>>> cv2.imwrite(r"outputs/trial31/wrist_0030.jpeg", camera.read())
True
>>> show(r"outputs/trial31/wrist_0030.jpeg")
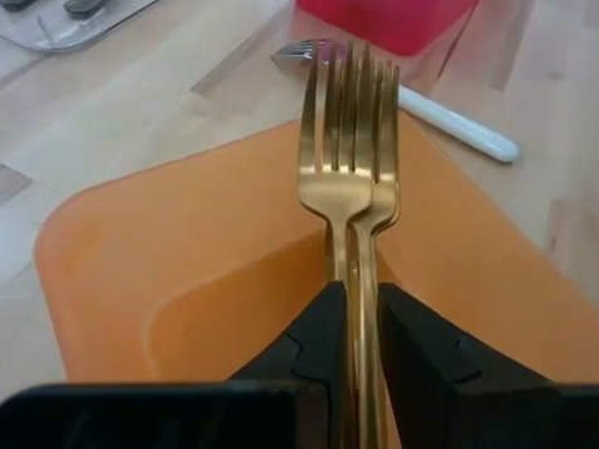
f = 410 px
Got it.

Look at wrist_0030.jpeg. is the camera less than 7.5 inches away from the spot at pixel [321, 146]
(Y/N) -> Y
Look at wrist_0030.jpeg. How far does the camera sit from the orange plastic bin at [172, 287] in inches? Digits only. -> 6.9
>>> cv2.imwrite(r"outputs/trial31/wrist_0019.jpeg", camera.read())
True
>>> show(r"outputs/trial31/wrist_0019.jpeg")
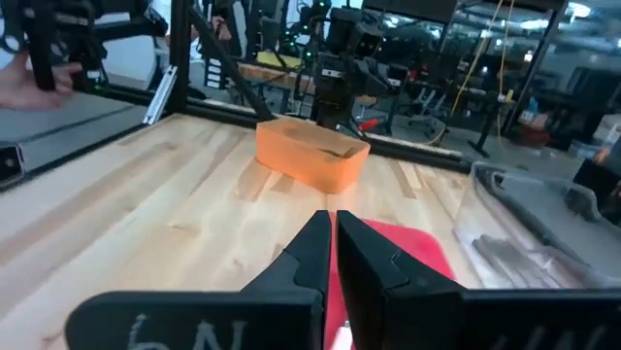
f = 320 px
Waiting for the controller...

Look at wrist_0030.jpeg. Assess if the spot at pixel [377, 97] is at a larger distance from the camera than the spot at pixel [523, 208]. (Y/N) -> N
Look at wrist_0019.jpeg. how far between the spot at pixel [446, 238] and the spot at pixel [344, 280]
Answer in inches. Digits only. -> 14.5
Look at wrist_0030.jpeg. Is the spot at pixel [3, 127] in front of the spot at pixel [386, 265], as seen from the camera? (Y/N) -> N
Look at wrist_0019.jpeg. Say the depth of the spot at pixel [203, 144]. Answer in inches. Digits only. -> 21.2
